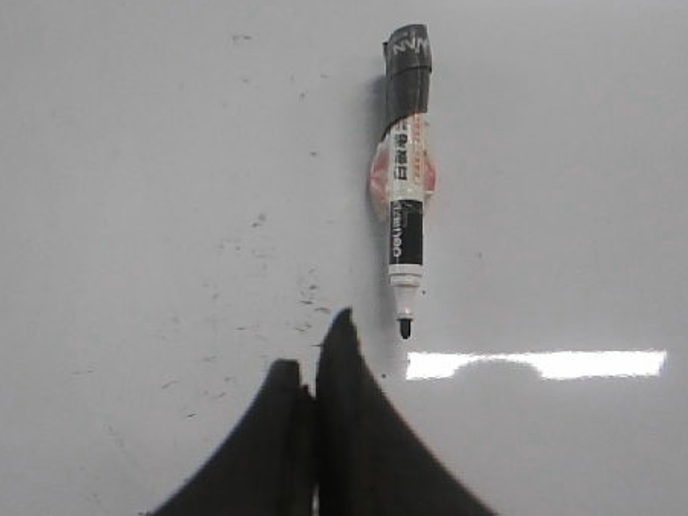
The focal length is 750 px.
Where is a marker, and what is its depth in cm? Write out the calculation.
Location: (406, 49)
Edges: (402, 336), (406, 26)
Size in pixels = √((406 − 402)² + (336 − 26)²) = 310 px
Real size ≈ 13.5 cm
Depth = focal length × real size / size in pixels = 750 × 13.5 / 310 = 32.7 cm
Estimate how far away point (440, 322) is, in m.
0.331
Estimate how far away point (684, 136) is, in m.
0.344
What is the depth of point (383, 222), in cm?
33.9
